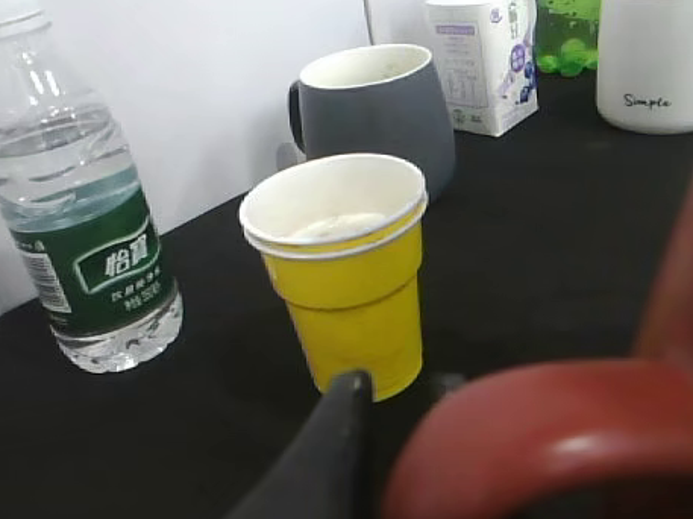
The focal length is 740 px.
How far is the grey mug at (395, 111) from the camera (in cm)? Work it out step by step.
Actual size ≈ 9.5 cm
Endpoints: (299, 79), (451, 131)
Size in pixels = sqrt((451 - 299)^2 + (131 - 79)^2) = 161 px
Depth = focal length * actual size / size in pixels = 740 * 9.5 / 161 = 43.7 cm
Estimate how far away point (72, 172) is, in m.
0.31
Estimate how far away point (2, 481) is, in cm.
29.5
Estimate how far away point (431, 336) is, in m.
0.33
